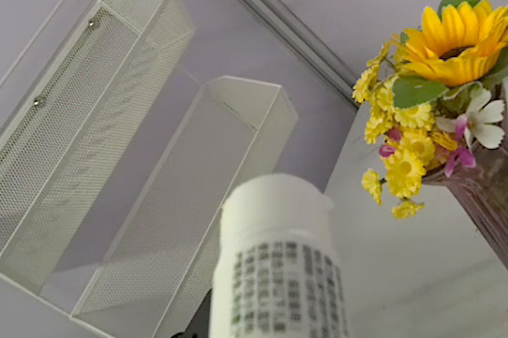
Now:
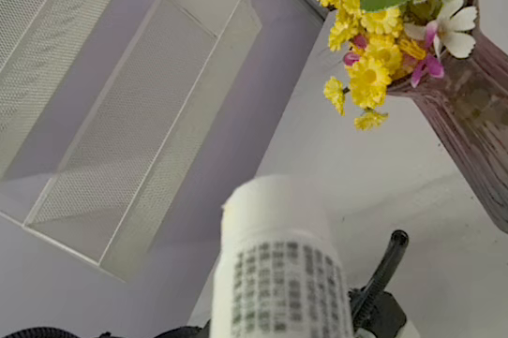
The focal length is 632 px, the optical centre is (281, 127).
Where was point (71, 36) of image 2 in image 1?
[120, 132]
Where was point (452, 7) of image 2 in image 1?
[480, 101]
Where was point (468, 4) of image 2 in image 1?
[495, 98]
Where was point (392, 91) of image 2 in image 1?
[427, 181]
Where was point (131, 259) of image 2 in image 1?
out of view
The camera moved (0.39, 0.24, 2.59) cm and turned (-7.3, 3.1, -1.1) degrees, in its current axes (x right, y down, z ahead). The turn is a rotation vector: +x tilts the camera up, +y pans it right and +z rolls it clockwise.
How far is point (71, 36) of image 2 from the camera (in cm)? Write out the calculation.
In image 1: (120, 132)
Lens distortion: small, but non-square pixels can throw off triangulation
Depth: about 63.6 cm
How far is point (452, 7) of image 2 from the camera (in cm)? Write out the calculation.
In image 1: (480, 101)
Lens distortion: small, but non-square pixels can throw off triangulation
Depth: about 36.4 cm
